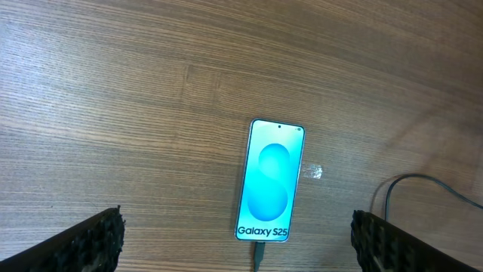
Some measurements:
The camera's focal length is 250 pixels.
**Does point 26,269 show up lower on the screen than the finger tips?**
Yep

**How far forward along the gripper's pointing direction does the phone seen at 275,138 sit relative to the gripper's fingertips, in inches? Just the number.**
7.6

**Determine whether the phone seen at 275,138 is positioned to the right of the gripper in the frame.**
Yep

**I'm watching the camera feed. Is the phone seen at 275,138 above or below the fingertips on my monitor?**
Above

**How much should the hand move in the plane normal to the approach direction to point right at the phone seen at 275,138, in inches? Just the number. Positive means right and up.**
1.6, -2.3

